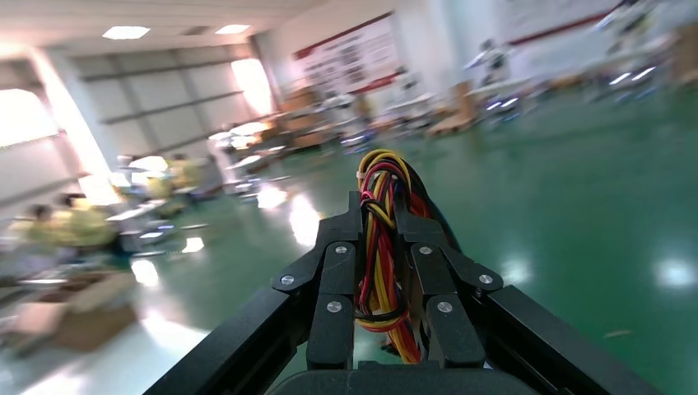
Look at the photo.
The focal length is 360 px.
**Question:** How far away from the viewer does pixel (67,341) sit?
[A] 5.92 metres
[B] 3.16 metres
[C] 0.90 metres
[D] 1.69 metres
**Answer:** D

**Question:** Pixel (591,60) and pixel (100,313): distance?
[A] 12.77 metres
[B] 5.89 metres
**Answer:** B

**Question:** Find out if pixel (100,313) is farther than 1.1 metres from the camera
[A] No
[B] Yes
**Answer:** B

**Question:** Estimate the camera's range to pixel (501,111).
[A] 5.35 metres
[B] 11.32 metres
[C] 2.52 metres
**Answer:** A

**Question:** Kindly provide the distance between pixel (67,341) and pixel (80,333).
[A] 0.22 metres
[B] 0.07 metres
[C] 0.12 metres
**Answer:** B

